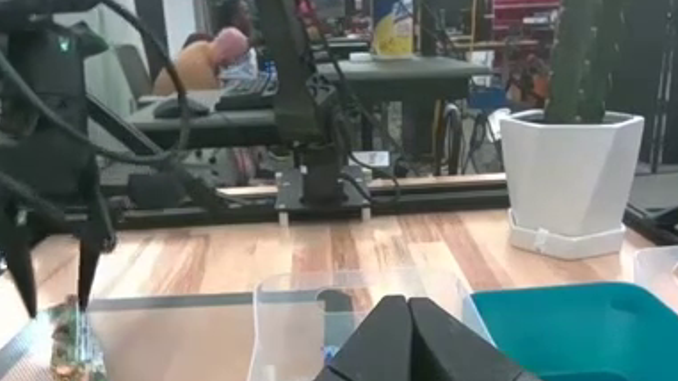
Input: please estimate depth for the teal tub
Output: 40.6 centimetres, roughly.
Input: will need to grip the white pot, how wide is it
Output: Approximately 12.8 centimetres.
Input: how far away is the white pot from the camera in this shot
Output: Roughly 58.8 centimetres.
